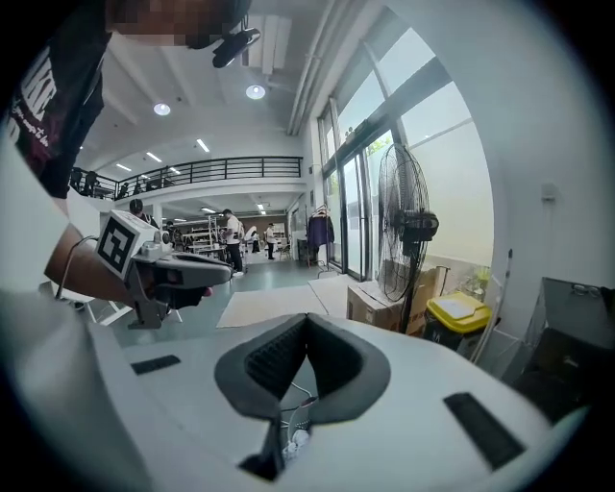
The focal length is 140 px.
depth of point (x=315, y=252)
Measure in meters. 3.94 meters.
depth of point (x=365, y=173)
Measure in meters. 2.08 meters.
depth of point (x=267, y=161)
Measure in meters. 4.37 meters.
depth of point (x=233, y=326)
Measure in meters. 1.40 meters.
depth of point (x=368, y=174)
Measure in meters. 2.06 meters.
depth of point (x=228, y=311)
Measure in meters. 1.69 meters.
